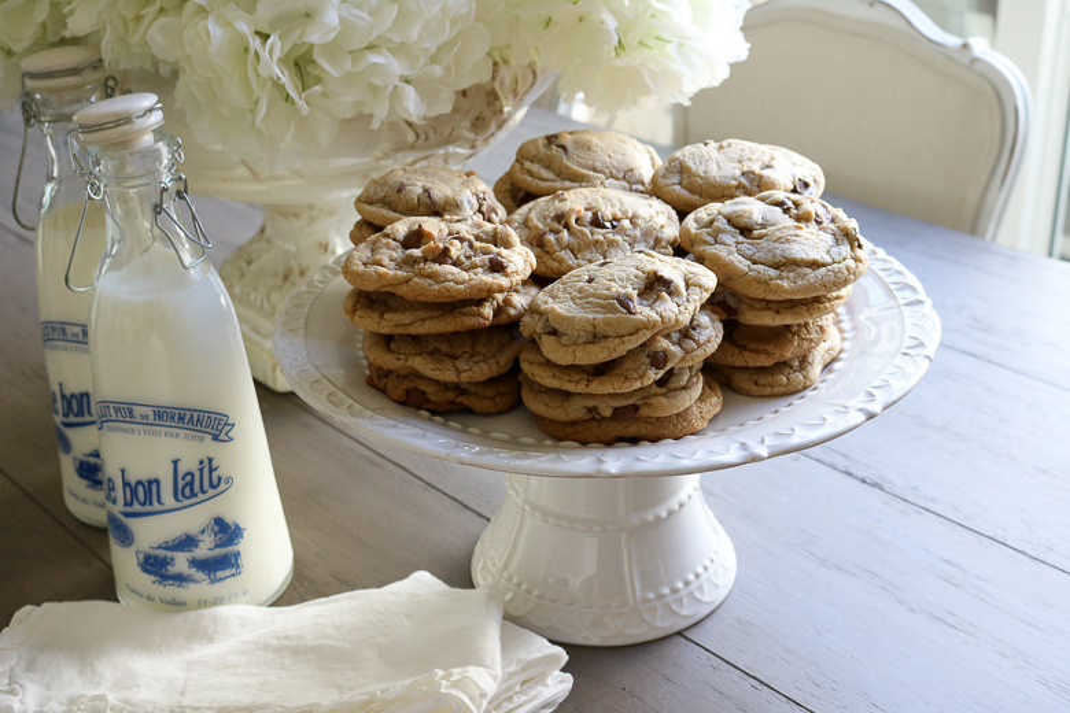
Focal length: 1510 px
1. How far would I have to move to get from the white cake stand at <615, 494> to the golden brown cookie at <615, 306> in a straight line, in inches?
4.8 in.
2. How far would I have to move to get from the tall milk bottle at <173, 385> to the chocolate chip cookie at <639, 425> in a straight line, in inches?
8.4 in.
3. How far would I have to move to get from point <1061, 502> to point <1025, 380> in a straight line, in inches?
4.5 in.
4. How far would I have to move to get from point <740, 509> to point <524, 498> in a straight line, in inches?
5.2 in.
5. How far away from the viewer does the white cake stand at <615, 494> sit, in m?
0.719 m.
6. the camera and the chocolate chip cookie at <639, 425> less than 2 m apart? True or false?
True.
